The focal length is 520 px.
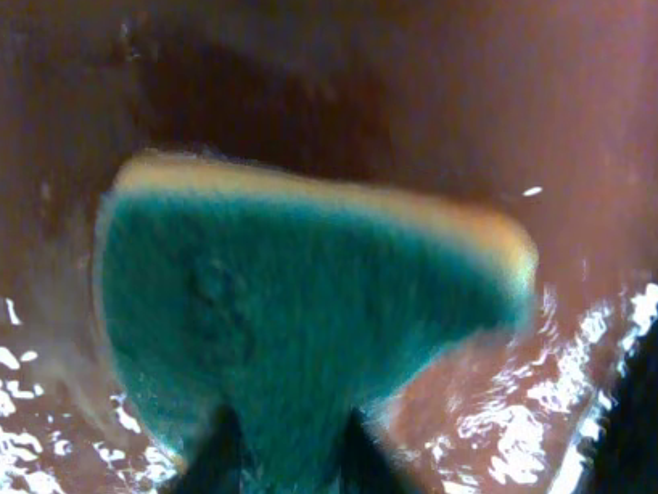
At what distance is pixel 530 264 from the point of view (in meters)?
0.097

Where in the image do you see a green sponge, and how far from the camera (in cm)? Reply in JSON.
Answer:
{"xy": [303, 296], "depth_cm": 8.0}

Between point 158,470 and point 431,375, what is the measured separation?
5.3cm

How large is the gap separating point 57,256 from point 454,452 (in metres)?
0.083

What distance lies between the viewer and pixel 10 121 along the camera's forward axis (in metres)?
0.080

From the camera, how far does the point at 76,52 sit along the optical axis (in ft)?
0.259

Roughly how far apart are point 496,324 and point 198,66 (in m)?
0.065

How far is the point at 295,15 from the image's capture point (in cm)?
8.3

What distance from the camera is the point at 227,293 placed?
0.079 meters

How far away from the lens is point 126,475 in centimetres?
9.3

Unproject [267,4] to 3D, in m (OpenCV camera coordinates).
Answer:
(-0.010, -0.038, 0.082)

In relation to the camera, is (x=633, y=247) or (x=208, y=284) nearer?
(x=208, y=284)

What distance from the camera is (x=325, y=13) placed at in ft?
0.275

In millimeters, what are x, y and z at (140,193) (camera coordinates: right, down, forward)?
(-29, -8, 79)

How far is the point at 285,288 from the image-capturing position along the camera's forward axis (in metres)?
0.080

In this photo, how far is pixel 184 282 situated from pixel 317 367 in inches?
0.97
